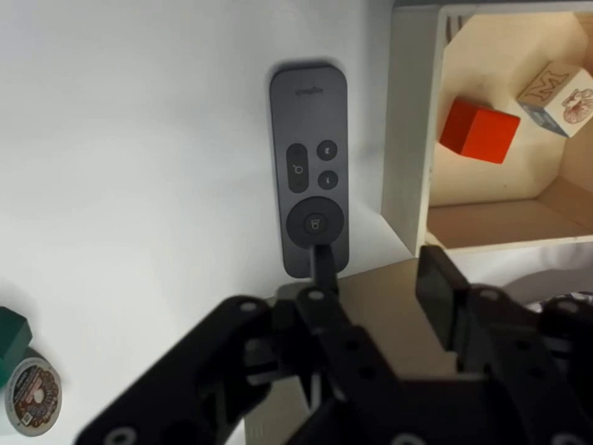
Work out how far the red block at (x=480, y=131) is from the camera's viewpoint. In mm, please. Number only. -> 261
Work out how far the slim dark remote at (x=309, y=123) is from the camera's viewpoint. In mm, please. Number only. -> 269
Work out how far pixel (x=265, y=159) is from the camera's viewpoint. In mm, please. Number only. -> 282
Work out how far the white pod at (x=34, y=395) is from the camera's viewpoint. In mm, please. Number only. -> 298
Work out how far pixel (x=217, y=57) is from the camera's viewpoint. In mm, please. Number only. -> 253
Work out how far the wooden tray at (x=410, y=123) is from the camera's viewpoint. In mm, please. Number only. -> 248
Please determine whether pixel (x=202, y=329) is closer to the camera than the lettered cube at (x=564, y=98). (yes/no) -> yes
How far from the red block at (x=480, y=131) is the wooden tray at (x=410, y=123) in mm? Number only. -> 46
